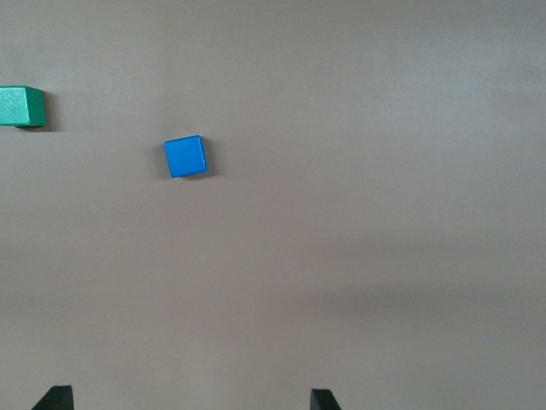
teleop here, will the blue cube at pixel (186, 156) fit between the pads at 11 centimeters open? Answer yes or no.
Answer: yes
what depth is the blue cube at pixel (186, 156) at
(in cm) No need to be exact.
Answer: About 55 centimeters from the camera.
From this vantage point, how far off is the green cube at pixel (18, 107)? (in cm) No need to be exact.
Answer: It's about 53 centimeters away.
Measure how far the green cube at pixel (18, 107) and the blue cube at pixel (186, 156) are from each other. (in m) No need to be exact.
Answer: It comes to 0.23 meters.
